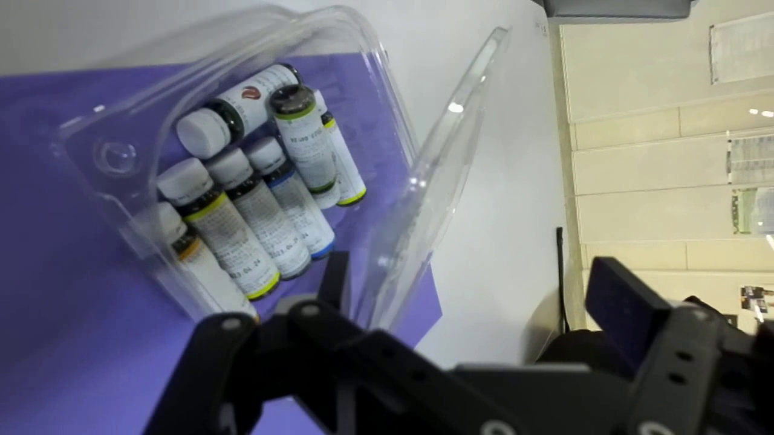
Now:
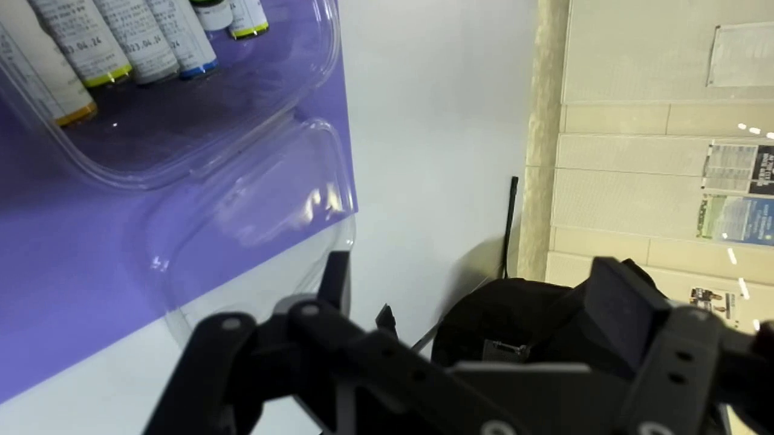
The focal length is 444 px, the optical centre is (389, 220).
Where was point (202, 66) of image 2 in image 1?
[326, 247]
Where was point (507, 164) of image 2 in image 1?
[549, 215]
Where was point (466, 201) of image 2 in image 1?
[523, 266]
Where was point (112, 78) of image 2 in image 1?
[268, 289]
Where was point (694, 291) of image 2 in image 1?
[743, 290]
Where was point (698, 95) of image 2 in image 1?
[706, 94]
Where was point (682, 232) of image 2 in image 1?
[719, 231]
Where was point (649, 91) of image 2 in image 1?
[656, 98]
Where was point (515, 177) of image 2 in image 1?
[559, 228]
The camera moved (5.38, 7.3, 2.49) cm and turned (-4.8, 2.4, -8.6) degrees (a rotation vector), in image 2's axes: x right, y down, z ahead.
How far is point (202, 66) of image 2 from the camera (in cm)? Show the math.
Same point in image 1: (326, 247)
Lens distortion: small
Without the rotation = (326, 247) rotated by (4.8, -2.4, 8.6) degrees = (306, 199)
Disparity in y = 199 - 66 = 133 px
Pixels from centre = 199 - 220 = -21 px
Depth = (focal length * move down - pixels from centre * move ahead) / disparity = (444 * 7.3 - (-21) * 2.49) / 133 = (3241.2 - (-52.29)) / 133 = 3293.49 / 133 = 24.8 cm
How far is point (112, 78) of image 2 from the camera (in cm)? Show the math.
Same point in image 1: (268, 289)
Lens distortion: small
Without the rotation = (268, 289) rotated by (4.8, -2.4, 8.6) degrees = (243, 232)
Disparity in y = 232 - 78 = 154 px
Pixels from centre = 232 - 220 = 12 px
Depth = (focal length * move down - pixels from centre * move ahead) / disparity = (444 * 7.3 - 12 * 2.49) / 154 = (3241.2 - 29.88) / 154 = 3211.32 / 154 = 20.9 cm
